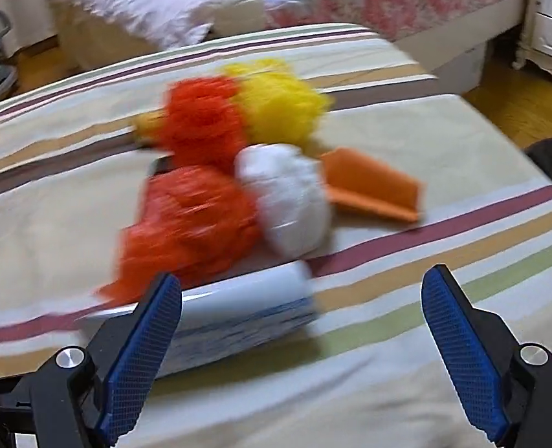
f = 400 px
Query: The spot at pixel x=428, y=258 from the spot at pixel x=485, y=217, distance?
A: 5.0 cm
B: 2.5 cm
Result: A
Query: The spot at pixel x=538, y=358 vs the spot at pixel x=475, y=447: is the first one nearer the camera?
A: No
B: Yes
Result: B
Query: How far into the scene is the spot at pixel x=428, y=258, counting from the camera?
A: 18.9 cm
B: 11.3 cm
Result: A
